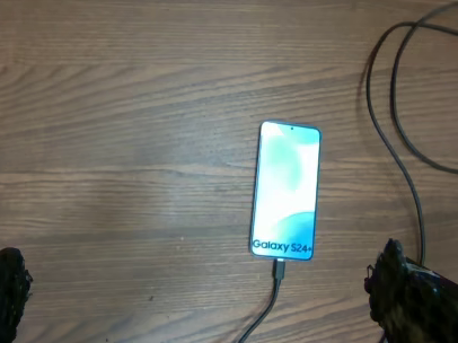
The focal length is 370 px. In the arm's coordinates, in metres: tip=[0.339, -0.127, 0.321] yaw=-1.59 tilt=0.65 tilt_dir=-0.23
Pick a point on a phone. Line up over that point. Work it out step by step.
Phone: at (289, 143)
Where the gripper would land: (159, 219)
Error right in the picture ≈ 0.152 m
Error up in the picture ≈ 0.090 m
Picture right, in the arm's axes = (cos(yaw), sin(yaw)) = (cos(-1.59), sin(-1.59)) = (-0.019, -1.000)
Picture up, in the arm's axes = (-sin(yaw), cos(yaw)) = (1.000, -0.019)
Move = error right * picture right + error up * picture up = 0.152 * (-0.019, -1.000) + 0.090 * (1.000, -0.019) = (0.087, -0.154) m
New position = tip + move = (0.339, -0.127) + (0.087, -0.154) = (0.426, -0.281) m
Length of the move = sqrt(0.087^2 + (-0.154)^2) = 0.177 m
Lined up already (within 0.02 m)? 0.177 >= 0.02, so no
